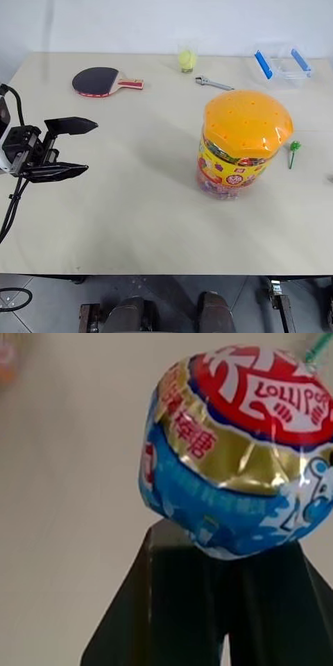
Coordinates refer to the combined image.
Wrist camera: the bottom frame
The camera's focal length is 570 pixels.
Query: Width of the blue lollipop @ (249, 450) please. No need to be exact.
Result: 0.03 m.
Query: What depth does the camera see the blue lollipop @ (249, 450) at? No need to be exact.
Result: 0.07 m.
